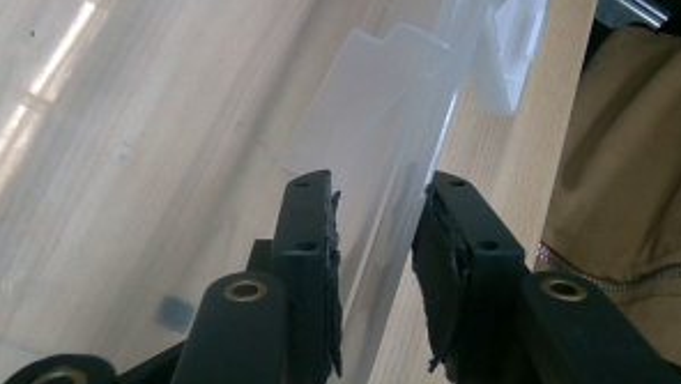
Seen from the camera, the spot at (419,42) lies at a depth of 3.7 inches.
The depth of the curved box wall at (369,325) is 3.3 inches.
The camera's distance to the spot at (447,240) comes out to 3.2 inches.
The estimated depth of the spot at (127,352) from the camera is 6.4 inches.
